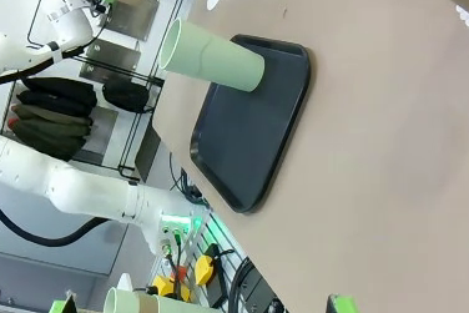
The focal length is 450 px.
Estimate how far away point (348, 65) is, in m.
0.520
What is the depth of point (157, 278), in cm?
114.1
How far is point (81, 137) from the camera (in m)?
4.303
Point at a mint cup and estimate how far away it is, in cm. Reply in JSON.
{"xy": [192, 51], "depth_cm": 66.6}
